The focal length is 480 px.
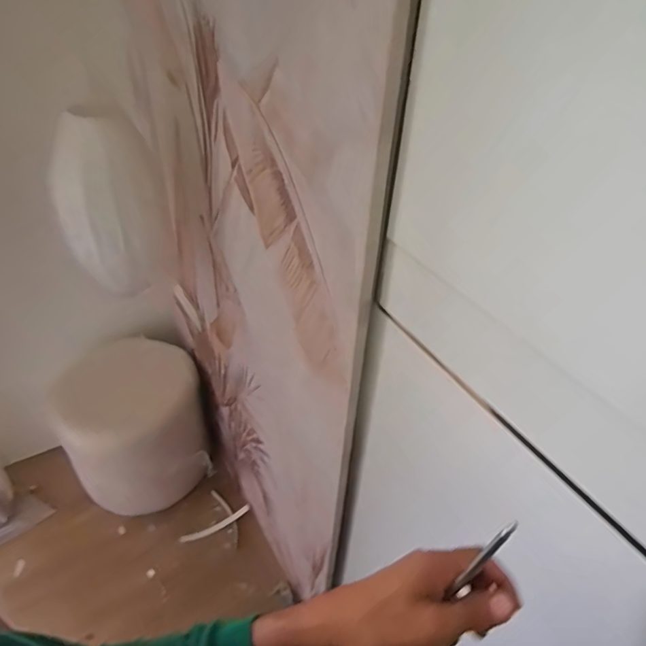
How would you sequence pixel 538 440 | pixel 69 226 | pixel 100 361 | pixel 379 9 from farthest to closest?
pixel 100 361 > pixel 69 226 > pixel 538 440 > pixel 379 9

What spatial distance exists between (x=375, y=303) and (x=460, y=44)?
32.8 centimetres

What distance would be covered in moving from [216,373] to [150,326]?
0.369 meters

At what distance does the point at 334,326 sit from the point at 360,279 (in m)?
0.120

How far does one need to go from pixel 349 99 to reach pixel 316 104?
0.065m

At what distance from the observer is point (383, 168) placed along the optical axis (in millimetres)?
538

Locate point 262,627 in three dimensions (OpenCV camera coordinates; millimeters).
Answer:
(-49, 247, 392)

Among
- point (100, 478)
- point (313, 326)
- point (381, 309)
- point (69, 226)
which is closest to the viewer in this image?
point (381, 309)

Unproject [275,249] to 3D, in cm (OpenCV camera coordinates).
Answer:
(-8.2, -12.6, 83.3)

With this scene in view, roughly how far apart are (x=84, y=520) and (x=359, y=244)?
152.8 cm

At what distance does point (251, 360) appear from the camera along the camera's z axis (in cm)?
116.8

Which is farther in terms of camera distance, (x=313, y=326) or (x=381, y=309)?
(x=313, y=326)

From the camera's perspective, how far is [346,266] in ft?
2.138

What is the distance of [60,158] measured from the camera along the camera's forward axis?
36.16 inches

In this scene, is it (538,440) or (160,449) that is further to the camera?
(160,449)

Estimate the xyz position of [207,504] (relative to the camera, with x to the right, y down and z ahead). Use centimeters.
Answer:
(-39.8, 62.8, 167.3)

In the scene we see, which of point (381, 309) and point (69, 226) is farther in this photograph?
point (69, 226)

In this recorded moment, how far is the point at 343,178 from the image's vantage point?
23.28 inches

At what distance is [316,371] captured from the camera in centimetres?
84.0

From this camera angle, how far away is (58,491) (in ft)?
5.570

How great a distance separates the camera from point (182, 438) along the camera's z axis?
5.132 ft

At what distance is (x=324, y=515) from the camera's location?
1.217 meters

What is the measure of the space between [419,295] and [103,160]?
667 millimetres
